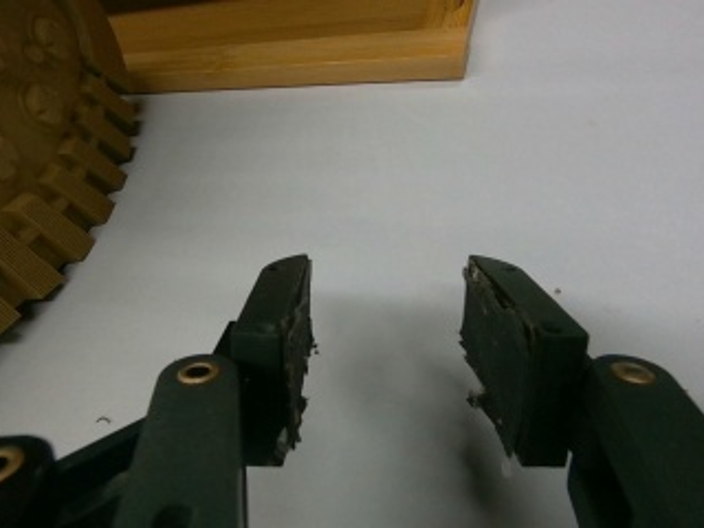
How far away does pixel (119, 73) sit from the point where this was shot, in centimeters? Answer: Close to 20.3 centimeters.
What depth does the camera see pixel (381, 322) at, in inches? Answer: 5.2 inches or so.
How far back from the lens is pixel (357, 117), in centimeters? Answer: About 18.7 centimeters.
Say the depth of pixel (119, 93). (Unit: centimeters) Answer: Estimated at 20.6 centimeters.
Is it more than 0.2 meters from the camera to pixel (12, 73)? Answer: No.
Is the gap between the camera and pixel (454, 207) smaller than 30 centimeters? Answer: Yes.
